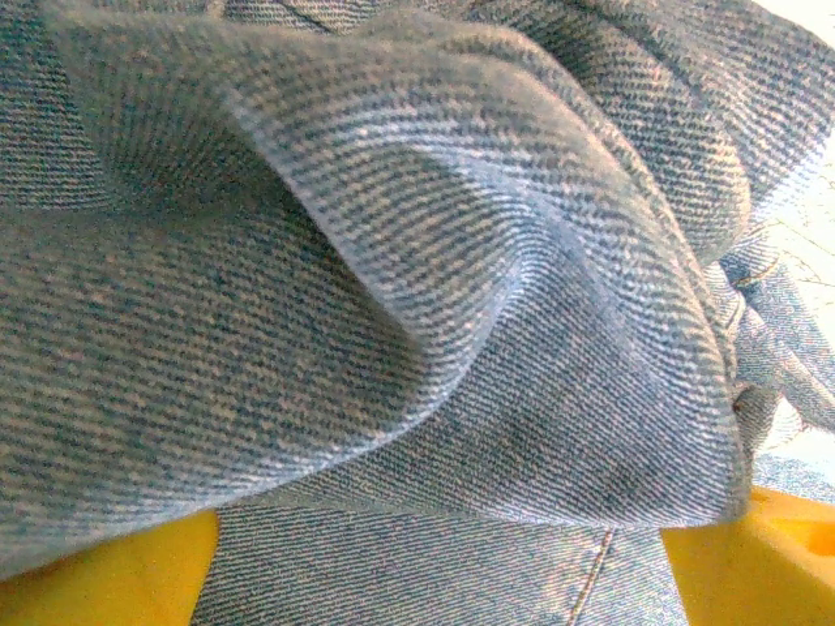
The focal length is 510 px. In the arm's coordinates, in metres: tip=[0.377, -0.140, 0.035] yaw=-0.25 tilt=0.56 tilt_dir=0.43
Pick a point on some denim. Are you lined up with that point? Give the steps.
Denim: at (405, 286)
Spot straight below the gripper: (431, 499)
Error right in the picture: about -0.010 m
Error up in the picture: about 0.041 m
Picture right, in the arm's axes = (cos(yaw), sin(yaw)) = (cos(-0.25), sin(-0.25)) = (0.969, -0.247)
Picture up, in the arm's axes = (-sin(yaw), cos(yaw)) = (0.247, 0.969)
Move = error right * picture right + error up * picture up = -0.010 * (0.969, -0.247) + 0.041 * (0.247, 0.969) = (0.000, 0.042) m
New position = tip + move = (0.377, -0.140) + (0.000, 0.042) = (0.377, -0.098) m
Distance to move = sqrt(0.000^2 + 0.042^2) = 0.042 m
Lined up (within 0.02 m)? 0.042 >= 0.02, so no
